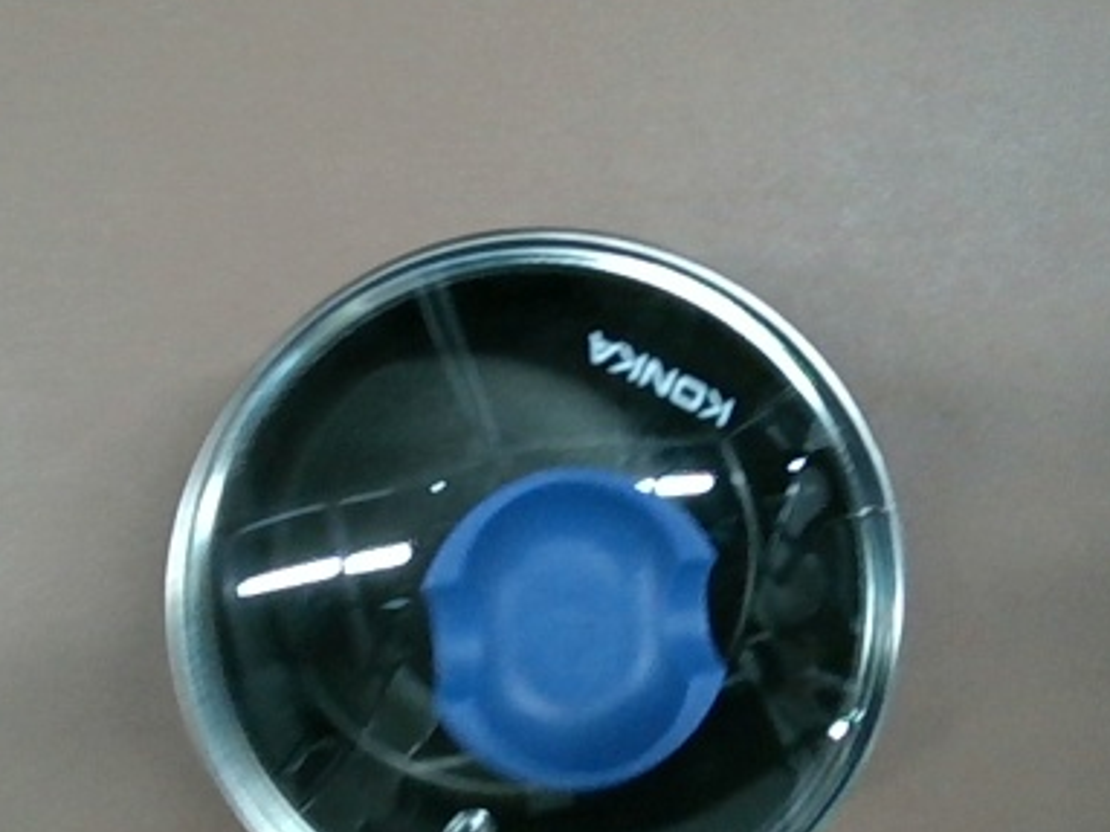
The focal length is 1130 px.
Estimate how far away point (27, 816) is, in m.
0.338
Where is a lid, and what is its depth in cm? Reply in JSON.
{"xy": [537, 560], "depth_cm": 21.8}
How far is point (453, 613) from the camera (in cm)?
21.6
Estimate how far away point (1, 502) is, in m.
0.333
